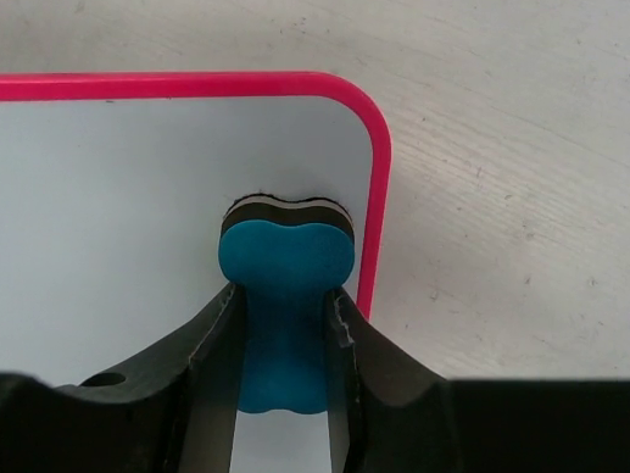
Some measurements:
Seen from the camera, which is farther off, the spot at pixel (174,338) or the spot at pixel (490,1)? The spot at pixel (490,1)
Say how far the spot at pixel (551,407) is from the spot at pixel (187,344). A rough figure will do. Spell it out. Seven centimetres
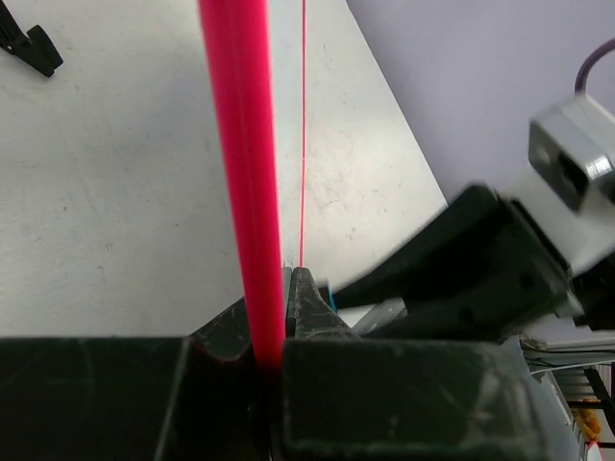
Seen from the camera, which is farther off, the spot at pixel (207,290) or the spot at pixel (433,201)? The spot at pixel (433,201)
Say how far the spot at pixel (67,170) is from the spot at pixel (39,399). A rough figure will do. Spell it out. Thirty-four centimetres
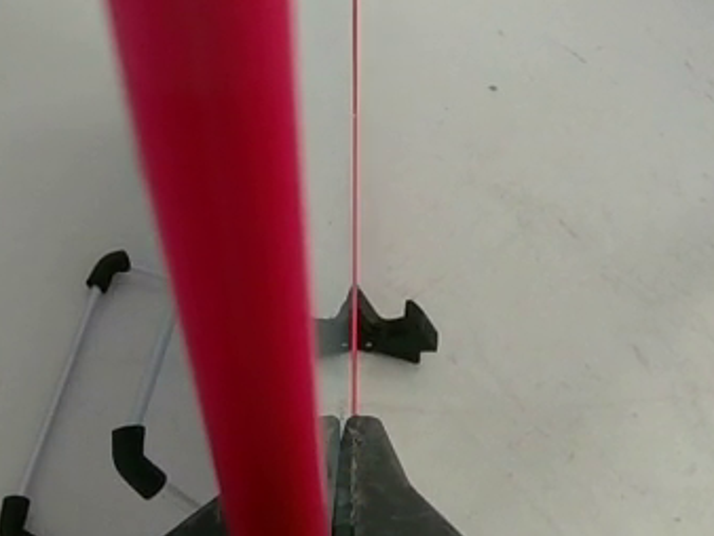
Seen from the camera, which is farther off, the spot at pixel (193,402) or the spot at pixel (710,127)? The spot at pixel (710,127)
Say how far the spot at pixel (710,127) is from the spot at pixel (163,488). A rough figure will do. Spell it out. Fifty-six centimetres
